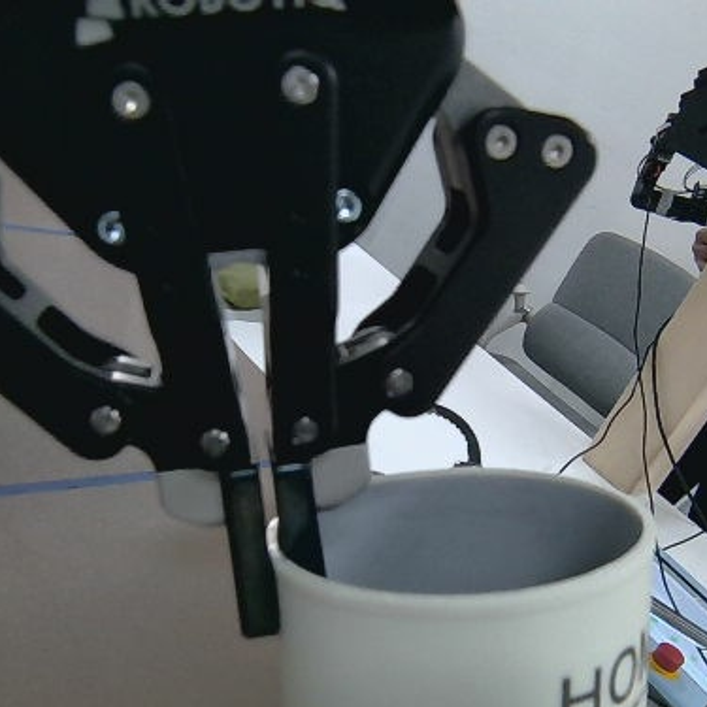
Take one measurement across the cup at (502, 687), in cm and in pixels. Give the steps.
Physical span ≈ 7.5 cm
Endpoints: (283, 687), (645, 687)
Span in pixels = 645 − 283 = 362 px
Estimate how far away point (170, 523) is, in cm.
61.8
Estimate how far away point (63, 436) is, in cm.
16.9
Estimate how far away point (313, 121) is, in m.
0.150
